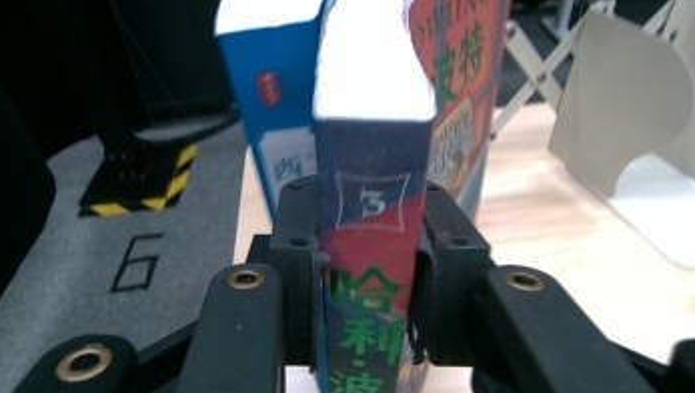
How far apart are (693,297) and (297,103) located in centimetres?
33.2

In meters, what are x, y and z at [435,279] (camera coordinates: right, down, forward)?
(0.015, 0.015, 0.078)

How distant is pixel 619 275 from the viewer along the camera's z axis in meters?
0.335

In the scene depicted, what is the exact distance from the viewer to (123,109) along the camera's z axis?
150.1 centimetres

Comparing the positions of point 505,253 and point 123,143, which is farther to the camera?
point 123,143

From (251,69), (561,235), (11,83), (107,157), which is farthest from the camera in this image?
(107,157)

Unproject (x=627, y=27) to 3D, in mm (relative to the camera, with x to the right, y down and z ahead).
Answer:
(190, -115, 303)

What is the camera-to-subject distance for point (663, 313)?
31.0cm

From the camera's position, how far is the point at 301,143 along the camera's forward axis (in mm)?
142

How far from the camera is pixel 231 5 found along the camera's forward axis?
0.124 meters

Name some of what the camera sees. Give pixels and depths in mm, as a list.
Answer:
- rack [641,101]: 311 mm
- blue book [273,81]: 127 mm

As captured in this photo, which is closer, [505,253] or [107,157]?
[505,253]

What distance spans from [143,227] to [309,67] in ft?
4.422

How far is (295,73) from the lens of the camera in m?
0.126

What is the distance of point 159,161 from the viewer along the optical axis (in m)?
1.539

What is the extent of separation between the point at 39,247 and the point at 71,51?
0.604 metres

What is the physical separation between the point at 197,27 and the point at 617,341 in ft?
5.023

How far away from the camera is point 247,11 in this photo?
0.398 feet
